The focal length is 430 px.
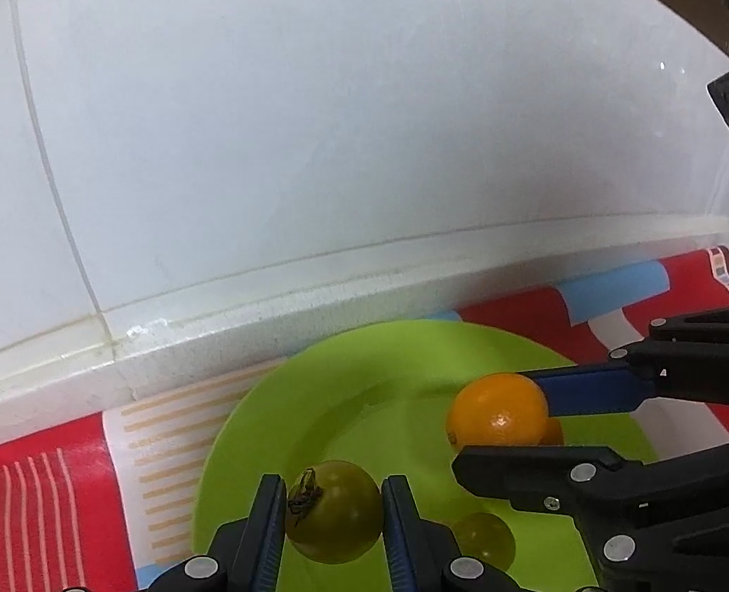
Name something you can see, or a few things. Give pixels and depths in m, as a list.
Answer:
- patterned mat (44,534): 0.134 m
- green tomato (335,509): 0.098 m
- green plate (268,436): 0.179 m

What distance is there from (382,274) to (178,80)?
145 millimetres

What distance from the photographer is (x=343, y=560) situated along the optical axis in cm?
9.8

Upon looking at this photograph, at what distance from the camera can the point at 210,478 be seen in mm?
156

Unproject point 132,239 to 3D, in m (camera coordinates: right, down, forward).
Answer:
(-0.099, -0.028, 0.168)

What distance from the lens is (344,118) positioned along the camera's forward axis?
0.594ft

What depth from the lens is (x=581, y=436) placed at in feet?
0.630

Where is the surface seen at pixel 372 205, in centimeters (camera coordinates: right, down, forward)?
(0.4, -4.6, 21.5)

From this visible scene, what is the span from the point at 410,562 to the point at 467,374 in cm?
15.5

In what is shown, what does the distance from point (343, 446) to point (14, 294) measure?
17.2 cm

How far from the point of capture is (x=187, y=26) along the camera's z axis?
5.07 inches

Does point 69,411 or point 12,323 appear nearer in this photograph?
point 12,323

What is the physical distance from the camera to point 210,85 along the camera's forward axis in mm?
148

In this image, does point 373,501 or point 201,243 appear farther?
point 201,243

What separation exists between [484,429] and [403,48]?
6.33 inches

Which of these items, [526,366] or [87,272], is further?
[526,366]

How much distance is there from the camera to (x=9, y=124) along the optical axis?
0.113m

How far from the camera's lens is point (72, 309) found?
169mm
